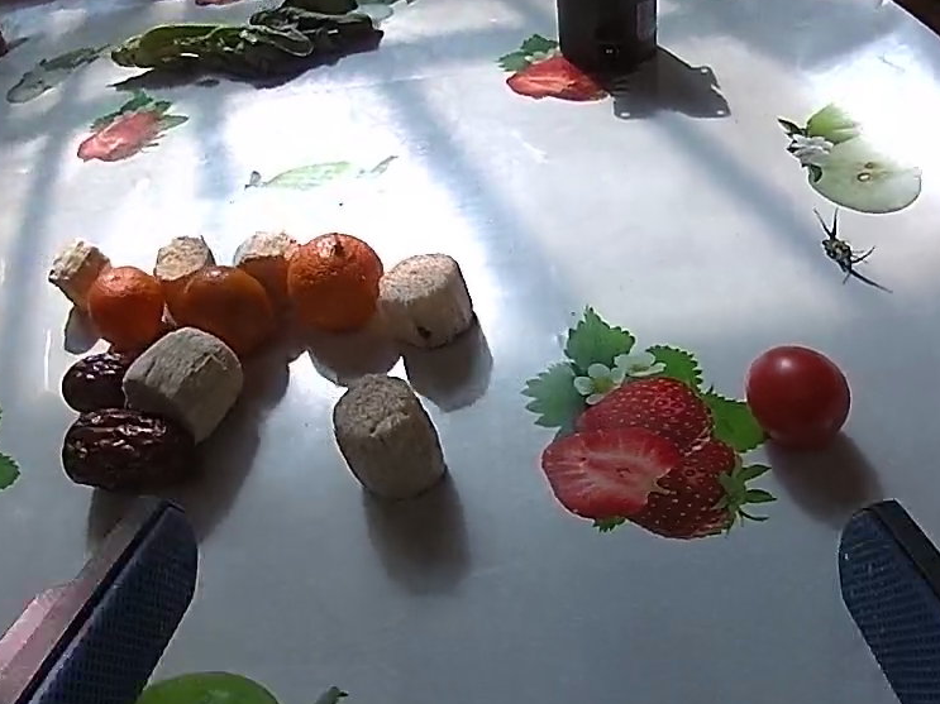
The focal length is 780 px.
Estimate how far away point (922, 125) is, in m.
0.316
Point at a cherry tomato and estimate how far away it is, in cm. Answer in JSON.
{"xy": [798, 396], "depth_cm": 20.9}
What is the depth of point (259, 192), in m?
0.355
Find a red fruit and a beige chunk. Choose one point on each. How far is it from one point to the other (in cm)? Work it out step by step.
Red fruit: at (602, 475), depth: about 22.0 cm
Beige chunk: at (385, 430), depth: about 20.5 cm
Offset across the image: about 6.3 cm
Depth offset = 22.0 - 20.5 = 1.5 cm
Total distance = sqrt(offset across the image^2 + depth offset^2) = sqrt(6.3^2 + 1.5^2) = 6.5 cm
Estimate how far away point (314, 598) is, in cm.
19.6
